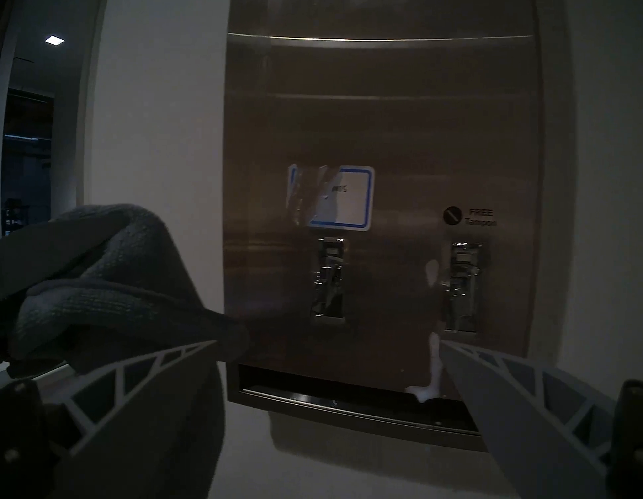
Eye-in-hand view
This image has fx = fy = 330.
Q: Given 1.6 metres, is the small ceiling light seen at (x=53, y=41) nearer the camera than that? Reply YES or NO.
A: NO
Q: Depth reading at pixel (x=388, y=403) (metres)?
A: 0.310
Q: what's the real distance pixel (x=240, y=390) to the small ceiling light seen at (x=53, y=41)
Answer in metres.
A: 3.457
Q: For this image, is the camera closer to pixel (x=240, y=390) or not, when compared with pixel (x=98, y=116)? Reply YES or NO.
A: YES
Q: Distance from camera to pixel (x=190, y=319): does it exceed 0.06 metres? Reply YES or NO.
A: YES
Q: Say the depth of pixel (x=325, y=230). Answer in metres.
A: 0.313
